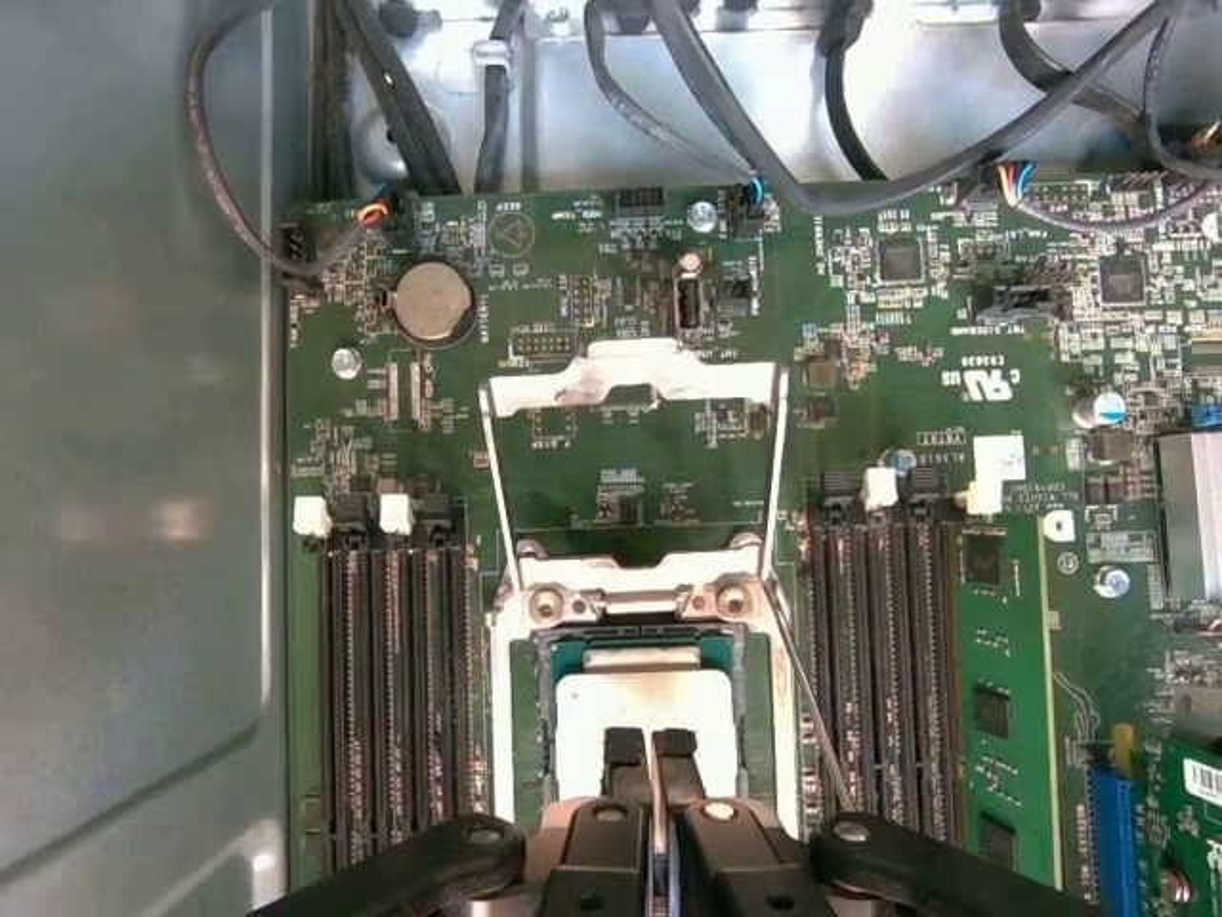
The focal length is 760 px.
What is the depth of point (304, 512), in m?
0.177
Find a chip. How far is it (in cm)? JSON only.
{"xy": [1121, 276], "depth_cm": 19.6}
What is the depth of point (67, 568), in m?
0.121
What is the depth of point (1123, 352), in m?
0.196
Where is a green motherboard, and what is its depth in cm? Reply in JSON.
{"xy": [969, 373], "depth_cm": 19.6}
